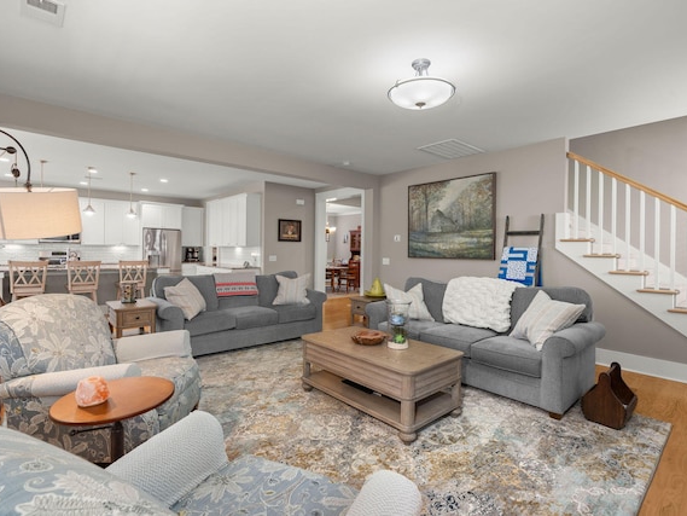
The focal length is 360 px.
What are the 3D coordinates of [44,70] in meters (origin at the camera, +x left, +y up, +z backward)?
(2.25, 1.41, -2.79)

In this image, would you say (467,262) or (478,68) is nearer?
(478,68)

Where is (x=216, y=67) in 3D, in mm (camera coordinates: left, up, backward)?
(925, 1397, -2679)

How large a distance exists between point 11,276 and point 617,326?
24.6ft

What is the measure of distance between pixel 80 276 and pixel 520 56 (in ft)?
21.9

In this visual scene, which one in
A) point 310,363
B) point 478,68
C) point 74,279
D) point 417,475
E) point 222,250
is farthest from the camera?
point 222,250

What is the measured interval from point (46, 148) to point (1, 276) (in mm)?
1904

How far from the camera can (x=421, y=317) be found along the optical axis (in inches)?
151

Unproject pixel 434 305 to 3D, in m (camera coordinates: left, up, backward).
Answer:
(-1.00, -0.52, -3.94)

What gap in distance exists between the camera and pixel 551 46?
230cm

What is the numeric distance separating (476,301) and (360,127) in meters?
2.19

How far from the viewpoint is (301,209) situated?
7.82 m

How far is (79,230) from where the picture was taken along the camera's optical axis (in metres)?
1.89

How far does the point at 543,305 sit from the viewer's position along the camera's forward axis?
2.99m

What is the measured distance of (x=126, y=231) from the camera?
823cm

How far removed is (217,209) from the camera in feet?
27.4

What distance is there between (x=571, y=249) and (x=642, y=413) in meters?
1.86

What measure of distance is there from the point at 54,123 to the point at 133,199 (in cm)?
538

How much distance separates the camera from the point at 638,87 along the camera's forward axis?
9.26ft

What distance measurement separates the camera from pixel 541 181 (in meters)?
4.25

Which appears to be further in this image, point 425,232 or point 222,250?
point 222,250

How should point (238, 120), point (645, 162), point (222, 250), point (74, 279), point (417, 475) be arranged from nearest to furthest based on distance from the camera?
point (417, 475) → point (238, 120) → point (645, 162) → point (74, 279) → point (222, 250)

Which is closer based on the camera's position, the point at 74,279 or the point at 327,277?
the point at 74,279
